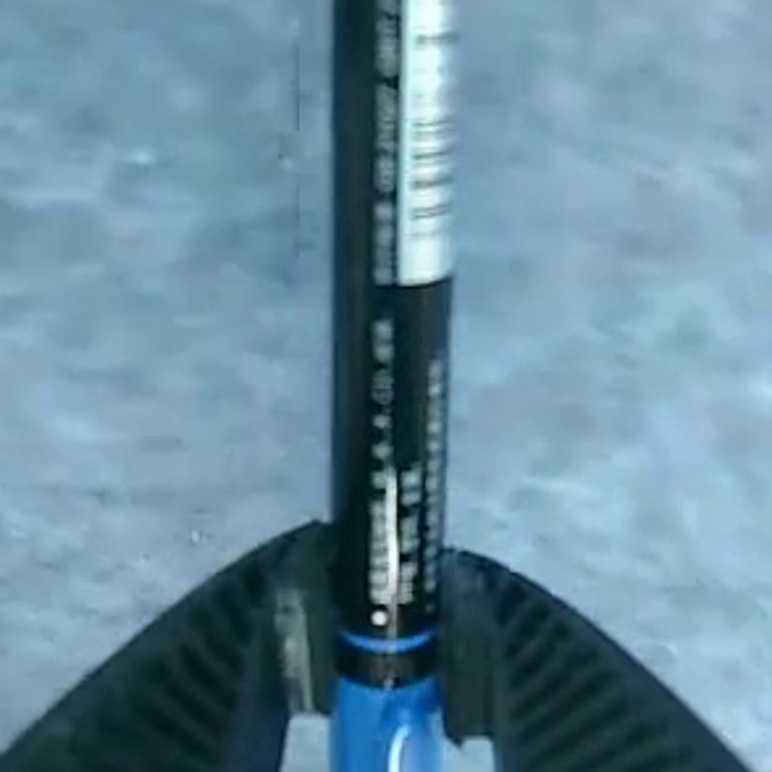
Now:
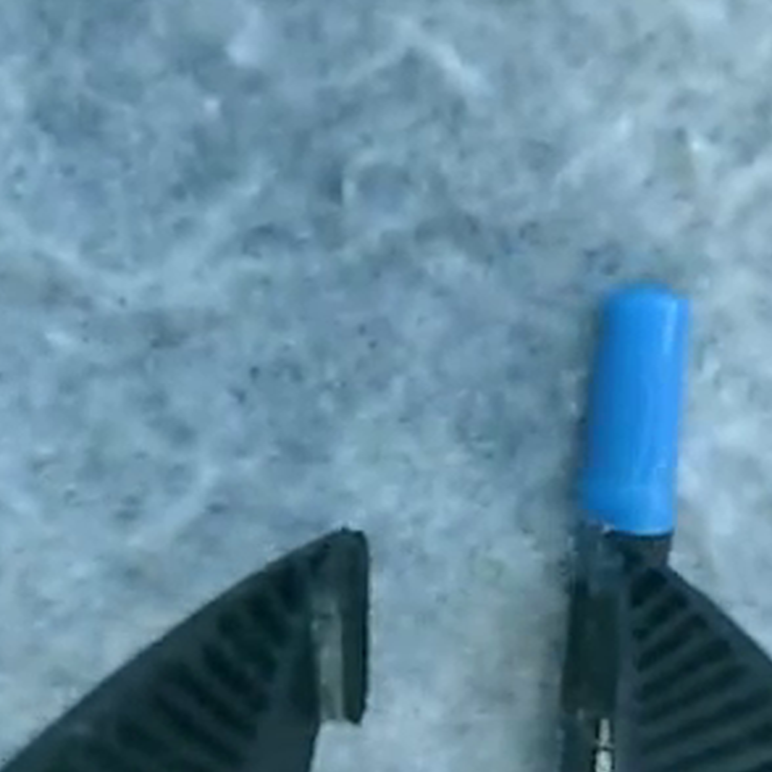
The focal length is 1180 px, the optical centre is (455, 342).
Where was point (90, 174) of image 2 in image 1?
out of view
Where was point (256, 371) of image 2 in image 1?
out of view
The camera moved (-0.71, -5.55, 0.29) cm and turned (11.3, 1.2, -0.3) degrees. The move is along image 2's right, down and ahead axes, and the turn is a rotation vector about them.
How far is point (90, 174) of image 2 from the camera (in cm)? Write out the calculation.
Match in image 1: out of view, so can't triangulate
Depth by eye ≈ 12.6 cm
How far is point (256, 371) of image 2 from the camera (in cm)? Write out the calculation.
Match in image 1: out of view, so can't triangulate
Depth by eye ≈ 12.9 cm
